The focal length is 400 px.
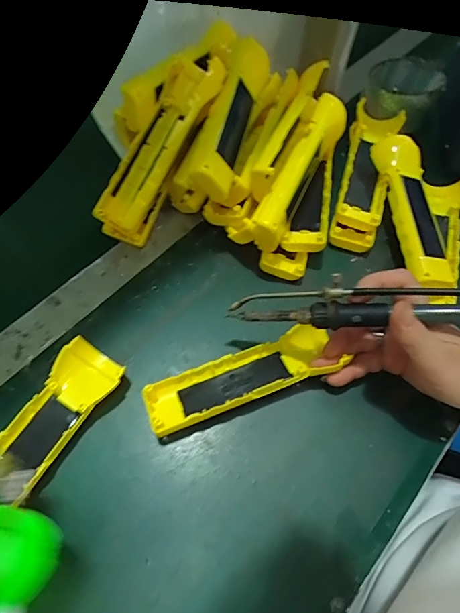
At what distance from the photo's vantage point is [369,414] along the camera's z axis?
0.331 metres

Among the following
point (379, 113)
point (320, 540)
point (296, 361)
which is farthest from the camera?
point (379, 113)

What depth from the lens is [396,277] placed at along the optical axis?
0.929 ft

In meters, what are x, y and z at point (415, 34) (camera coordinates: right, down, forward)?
(0.248, -0.363, 0.540)

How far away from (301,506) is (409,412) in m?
0.117

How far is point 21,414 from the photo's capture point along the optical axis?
11.91 inches

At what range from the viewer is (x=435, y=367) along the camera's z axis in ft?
0.873

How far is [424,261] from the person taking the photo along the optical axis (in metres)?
0.361

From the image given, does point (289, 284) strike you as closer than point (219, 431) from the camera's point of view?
No

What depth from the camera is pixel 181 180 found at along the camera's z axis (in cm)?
37.5

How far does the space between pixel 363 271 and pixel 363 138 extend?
0.165m

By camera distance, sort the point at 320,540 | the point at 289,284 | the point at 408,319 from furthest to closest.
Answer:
1. the point at 289,284
2. the point at 320,540
3. the point at 408,319

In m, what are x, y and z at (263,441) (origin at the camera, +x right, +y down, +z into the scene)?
(0.026, 0.106, 0.318)

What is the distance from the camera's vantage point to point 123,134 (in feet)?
1.288

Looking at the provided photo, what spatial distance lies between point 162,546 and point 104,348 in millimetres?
161

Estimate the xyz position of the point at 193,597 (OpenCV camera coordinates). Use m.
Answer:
(-0.024, 0.194, 0.270)

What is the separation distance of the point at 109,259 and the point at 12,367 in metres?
0.128

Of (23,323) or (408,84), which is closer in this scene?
(23,323)

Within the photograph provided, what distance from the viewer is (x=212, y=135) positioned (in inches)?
13.61

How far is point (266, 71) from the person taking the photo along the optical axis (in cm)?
40.0

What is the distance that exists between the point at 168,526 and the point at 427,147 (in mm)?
495

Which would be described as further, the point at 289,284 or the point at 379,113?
the point at 379,113

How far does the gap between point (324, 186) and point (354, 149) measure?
0.067 metres
